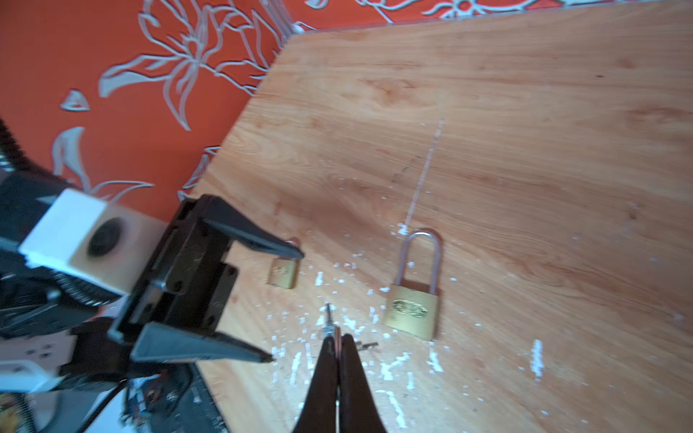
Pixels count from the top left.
Seen from the camera, point (331, 389) lies at a depth of 6.8 centimeters.
The z-distance from the camera to the smaller brass padlock at (282, 273) is 37.8 centimeters.
The long shackle at (412, 307) sits 27.5 centimeters from the camera.
The smaller brass padlock at (282, 273) and the key at (328, 315) are 9.5 centimeters apart.
Between the key at (328, 315) and point (371, 13), the one more in the foreground is the key at (328, 315).
Of point (234, 115) and point (305, 169), the one sitting further away is point (234, 115).
Of point (286, 328) and point (87, 177), the lower depth value goes to point (286, 328).
